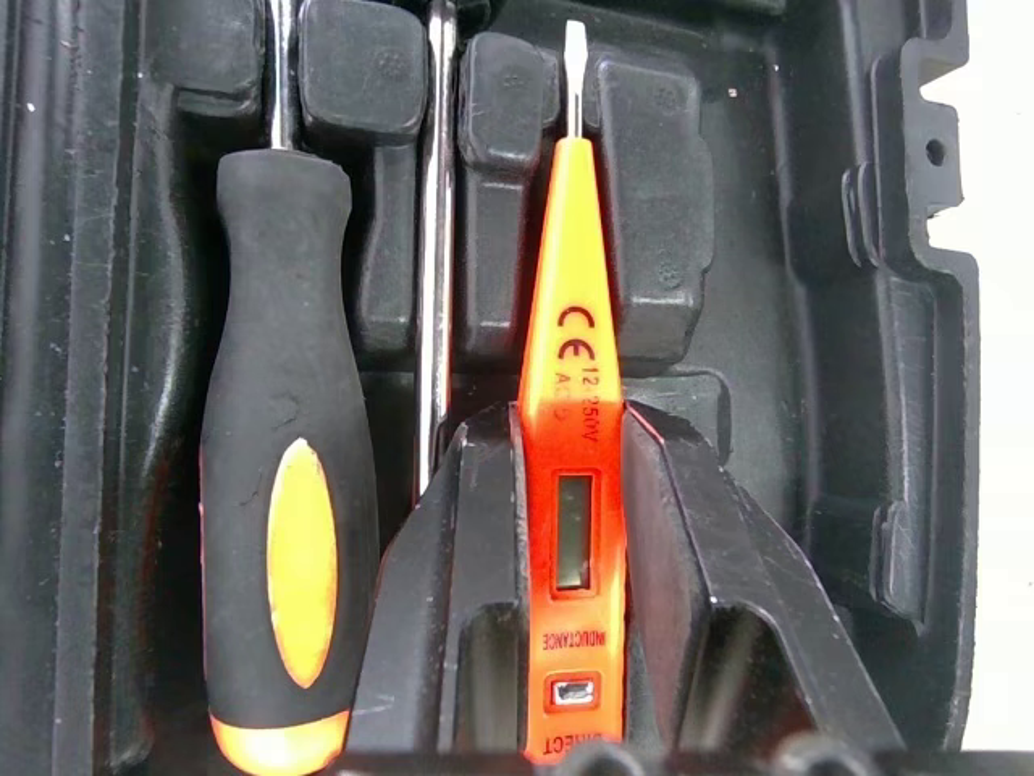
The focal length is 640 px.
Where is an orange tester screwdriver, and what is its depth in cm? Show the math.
Location: (569, 403)
Edges: (520, 392), (620, 391)
Apparent size = sqrt((620 - 520)^2 + (392 - 391)^2) = 100 px
True size: about 1.5 cm
Distance = focal length * true size / apparent size = 640 * 1.5 / 100 = 9.6 cm
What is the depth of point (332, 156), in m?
0.093
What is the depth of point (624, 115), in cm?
10.3
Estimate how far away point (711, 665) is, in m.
0.062
